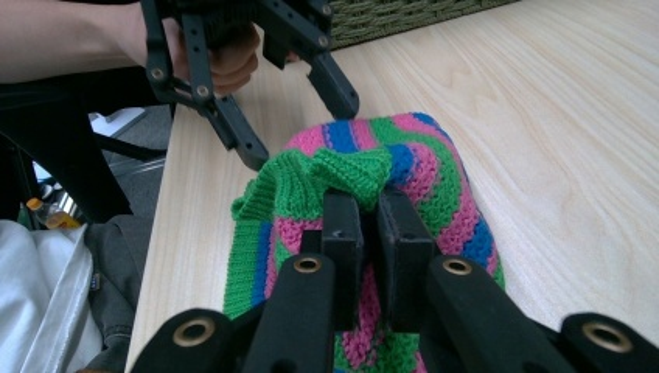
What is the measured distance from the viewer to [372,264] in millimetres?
96

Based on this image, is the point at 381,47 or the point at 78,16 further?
the point at 381,47

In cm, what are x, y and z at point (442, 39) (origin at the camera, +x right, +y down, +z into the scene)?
(10.6, -13.7, 31.1)

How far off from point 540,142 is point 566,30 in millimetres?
139

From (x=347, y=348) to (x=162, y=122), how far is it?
1.763 metres

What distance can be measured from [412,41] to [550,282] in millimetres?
246

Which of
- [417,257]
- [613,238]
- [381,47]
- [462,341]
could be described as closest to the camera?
[462,341]

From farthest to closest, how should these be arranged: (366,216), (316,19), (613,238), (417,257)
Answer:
(316,19) > (613,238) > (366,216) > (417,257)

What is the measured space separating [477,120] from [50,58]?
359 millimetres

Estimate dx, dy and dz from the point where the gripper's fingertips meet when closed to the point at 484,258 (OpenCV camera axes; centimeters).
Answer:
(4.7, 1.8, 0.9)

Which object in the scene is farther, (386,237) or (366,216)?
(366,216)

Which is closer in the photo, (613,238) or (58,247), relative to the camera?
(613,238)

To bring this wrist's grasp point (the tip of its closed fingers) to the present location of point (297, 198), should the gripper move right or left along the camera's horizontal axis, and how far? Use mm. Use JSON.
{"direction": "left", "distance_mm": 19}

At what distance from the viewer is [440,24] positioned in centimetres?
32.9

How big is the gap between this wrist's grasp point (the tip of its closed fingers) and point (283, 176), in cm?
2.8

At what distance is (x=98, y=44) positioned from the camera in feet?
0.883

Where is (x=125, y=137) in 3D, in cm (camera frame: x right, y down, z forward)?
(-97.2, -23.9, 160.5)

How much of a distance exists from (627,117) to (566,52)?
82mm

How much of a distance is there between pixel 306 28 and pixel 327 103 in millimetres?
43

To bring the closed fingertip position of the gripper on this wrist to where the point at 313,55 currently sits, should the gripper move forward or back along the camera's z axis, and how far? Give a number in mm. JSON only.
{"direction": "forward", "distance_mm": 79}

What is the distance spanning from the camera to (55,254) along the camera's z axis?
12.47 inches

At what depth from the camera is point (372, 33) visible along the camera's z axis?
0.330m

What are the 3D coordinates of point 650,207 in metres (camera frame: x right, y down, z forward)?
(0.162, 0.010, 0.169)

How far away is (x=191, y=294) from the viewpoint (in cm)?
19.3

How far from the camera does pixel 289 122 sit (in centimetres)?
27.9

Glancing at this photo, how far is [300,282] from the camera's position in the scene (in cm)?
6.5

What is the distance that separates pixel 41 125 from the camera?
38.2 centimetres
